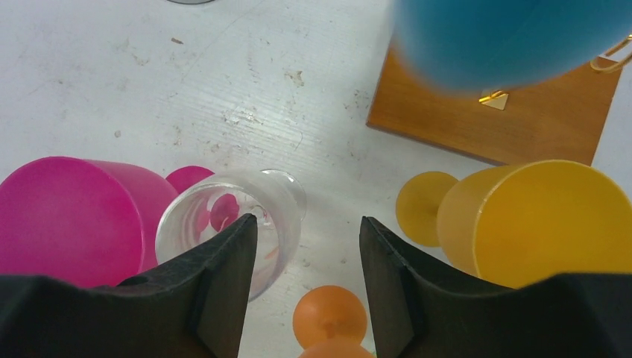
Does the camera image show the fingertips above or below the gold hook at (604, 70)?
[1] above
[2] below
2
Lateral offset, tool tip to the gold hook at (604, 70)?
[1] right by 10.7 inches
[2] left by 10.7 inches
1
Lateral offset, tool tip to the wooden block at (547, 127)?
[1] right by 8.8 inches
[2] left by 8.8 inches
1
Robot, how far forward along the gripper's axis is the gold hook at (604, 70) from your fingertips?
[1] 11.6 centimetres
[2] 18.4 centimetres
2
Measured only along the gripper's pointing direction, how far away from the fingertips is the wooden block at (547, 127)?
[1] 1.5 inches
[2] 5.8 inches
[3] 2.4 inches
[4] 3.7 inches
2
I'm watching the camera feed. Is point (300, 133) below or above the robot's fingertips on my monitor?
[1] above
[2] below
1
